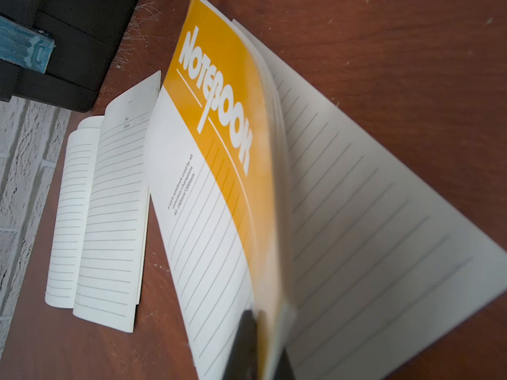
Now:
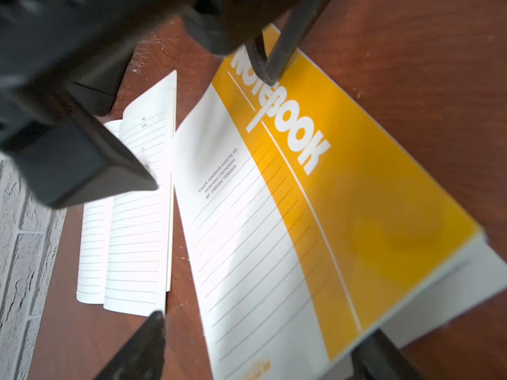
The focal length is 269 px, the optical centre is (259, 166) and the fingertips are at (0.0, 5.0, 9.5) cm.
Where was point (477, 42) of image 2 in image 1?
[456, 56]
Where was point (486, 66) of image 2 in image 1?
[464, 82]
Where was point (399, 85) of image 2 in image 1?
[377, 96]
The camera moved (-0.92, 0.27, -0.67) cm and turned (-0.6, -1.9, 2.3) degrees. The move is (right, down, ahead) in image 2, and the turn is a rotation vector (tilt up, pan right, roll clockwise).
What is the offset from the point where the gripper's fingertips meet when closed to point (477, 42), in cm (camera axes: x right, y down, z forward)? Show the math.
Same point in image 1: (456, 56)
Lens distortion: small
Without the rotation = (456, 56) rotated by (0.6, 1.9, -2.3) degrees = (466, 42)
Parallax in x = 466 - 477 = -11 px
Pixels from centre = 466 - 259 = 207 px
Depth = (focal length · move right - pixels from centre · move ahead) / parallax = (269 · (-0.92) - 207 · (-0.67)) / (-11) = (-247.48 - (-138.69)) / (-11) = -108.79 / (-11) = 9.9 cm
Right of the camera ≈ 8.1 cm
Down from the camera ≈ -4.3 cm
From the fingertips = (right, down, depth) - fingertips = (8.1, -4.3, 9.9) - (0.0, 5.0, 9.5) = (8.1, -9.3, 0.4) cm
If I closed now, would that point be between the fingertips? no
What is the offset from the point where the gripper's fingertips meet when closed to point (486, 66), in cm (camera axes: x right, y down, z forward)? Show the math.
Same point in image 1: (464, 82)
Lens distortion: small
Without the rotation = (464, 82) rotated by (0.6, 1.9, -2.3) degrees = (475, 68)
Parallax in x = 475 - 486 = -11 px
Pixels from centre = 475 - 259 = 216 px
Depth = (focal length · move right - pixels from centre · move ahead) / parallax = (269 · (-0.92) - 216 · (-0.67)) / (-11) = (-247.48 - (-144.72)) / (-11) = -102.76 / (-11) = 9.3 cm
Right of the camera ≈ 7.8 cm
Down from the camera ≈ -3.2 cm
From the fingertips = (right, down, depth) - fingertips = (7.8, -3.2, 9.3) - (0.0, 5.0, 9.5) = (7.8, -8.2, -0.2) cm
If I closed now, would that point be between the fingertips? no
